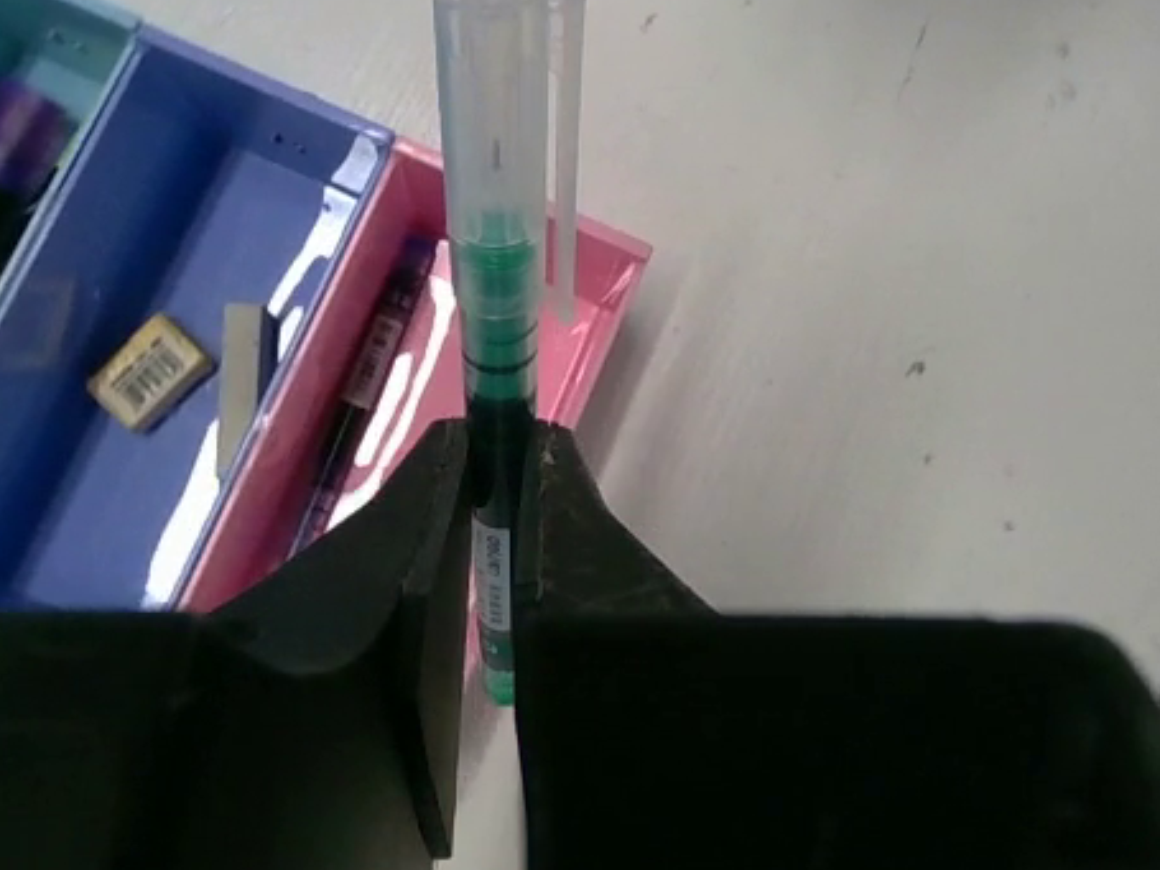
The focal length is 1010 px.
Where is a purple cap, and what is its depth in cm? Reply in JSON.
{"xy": [11, 146], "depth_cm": 31.5}
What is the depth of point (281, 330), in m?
0.325
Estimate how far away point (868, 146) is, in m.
0.350
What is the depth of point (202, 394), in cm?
32.2
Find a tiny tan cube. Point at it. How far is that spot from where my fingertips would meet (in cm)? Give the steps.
Where the fingertips would meet: pixel (503, 449), depth: about 14.9 cm
Tiny tan cube: pixel (159, 366), depth: about 30.9 cm
Forward = object depth - fingertip depth = 30.9 - 14.9 = 16.0 cm
Right of the fingertips: about -11.2 cm
Down from the fingertips: about -0.8 cm
Distance = sqrt(forward^2 + right^2 + down^2) = sqrt(16.0^2 + (-11.2)^2 + (-0.8)^2) = 19.5 cm
